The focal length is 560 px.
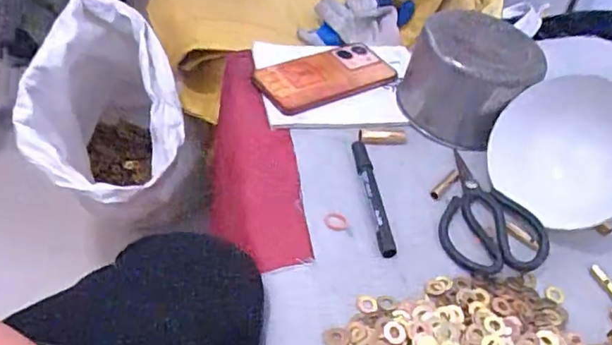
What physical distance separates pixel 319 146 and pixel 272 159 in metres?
0.049

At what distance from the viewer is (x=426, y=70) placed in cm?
56.2

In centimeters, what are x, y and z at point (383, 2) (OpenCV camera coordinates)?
(11.2, -24.5, 79.8)

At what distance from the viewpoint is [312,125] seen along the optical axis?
0.576 m

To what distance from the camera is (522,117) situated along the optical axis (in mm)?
537

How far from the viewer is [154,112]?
2.376ft

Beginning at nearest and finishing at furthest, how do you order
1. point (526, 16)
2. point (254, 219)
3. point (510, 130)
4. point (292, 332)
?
1. point (292, 332)
2. point (254, 219)
3. point (510, 130)
4. point (526, 16)

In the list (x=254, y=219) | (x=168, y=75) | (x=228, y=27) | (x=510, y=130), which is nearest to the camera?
(x=254, y=219)

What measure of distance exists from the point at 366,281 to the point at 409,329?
57mm

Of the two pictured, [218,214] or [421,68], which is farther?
[421,68]

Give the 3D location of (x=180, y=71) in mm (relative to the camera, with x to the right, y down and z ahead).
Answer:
(-202, -162, 903)

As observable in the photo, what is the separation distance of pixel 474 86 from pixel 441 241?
160 millimetres

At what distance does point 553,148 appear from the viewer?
528mm

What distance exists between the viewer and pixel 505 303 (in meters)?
0.435

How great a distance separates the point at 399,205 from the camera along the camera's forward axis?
51.6 cm

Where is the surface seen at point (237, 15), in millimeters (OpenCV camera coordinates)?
(-128, -292, 1044)

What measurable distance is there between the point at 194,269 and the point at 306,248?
3.86 inches

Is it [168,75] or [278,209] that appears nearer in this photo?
[278,209]

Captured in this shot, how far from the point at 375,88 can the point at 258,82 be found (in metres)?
0.131

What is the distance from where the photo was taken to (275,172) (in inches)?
20.73

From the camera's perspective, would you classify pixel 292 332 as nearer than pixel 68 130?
Yes

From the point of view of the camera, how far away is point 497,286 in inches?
18.01

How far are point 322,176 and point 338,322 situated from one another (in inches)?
5.99
